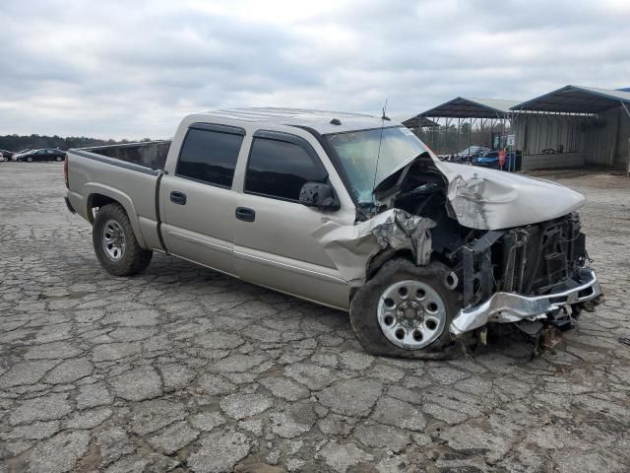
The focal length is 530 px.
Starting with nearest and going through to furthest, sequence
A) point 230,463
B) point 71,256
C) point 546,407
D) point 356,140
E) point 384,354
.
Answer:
point 230,463 → point 546,407 → point 384,354 → point 356,140 → point 71,256

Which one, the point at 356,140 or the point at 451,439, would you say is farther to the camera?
the point at 356,140

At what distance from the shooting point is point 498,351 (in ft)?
13.6

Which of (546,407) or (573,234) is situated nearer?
(546,407)

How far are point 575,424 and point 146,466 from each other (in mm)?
2456

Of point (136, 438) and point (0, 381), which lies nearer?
point (136, 438)

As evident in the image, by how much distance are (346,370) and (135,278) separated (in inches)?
129

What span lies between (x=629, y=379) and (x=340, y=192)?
245cm

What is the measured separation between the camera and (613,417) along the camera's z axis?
3.21 m

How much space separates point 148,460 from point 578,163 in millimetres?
32557

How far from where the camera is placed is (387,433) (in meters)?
3.04

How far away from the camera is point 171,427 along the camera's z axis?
10.1 ft

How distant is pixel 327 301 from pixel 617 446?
222 cm

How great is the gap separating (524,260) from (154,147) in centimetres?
561

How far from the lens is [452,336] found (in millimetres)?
3717

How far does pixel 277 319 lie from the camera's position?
4.79m

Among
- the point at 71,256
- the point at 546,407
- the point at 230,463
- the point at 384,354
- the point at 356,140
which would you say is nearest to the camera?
the point at 230,463

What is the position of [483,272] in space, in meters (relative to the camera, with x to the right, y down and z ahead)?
(1.18, 0.25, 3.69)

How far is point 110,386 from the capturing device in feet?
11.6

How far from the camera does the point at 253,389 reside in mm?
3523

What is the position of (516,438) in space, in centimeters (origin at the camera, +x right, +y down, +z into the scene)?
(114, 114, 300)

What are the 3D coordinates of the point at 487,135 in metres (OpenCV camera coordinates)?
(13.07, -7.63, 39.91)

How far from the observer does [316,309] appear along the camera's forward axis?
5055mm
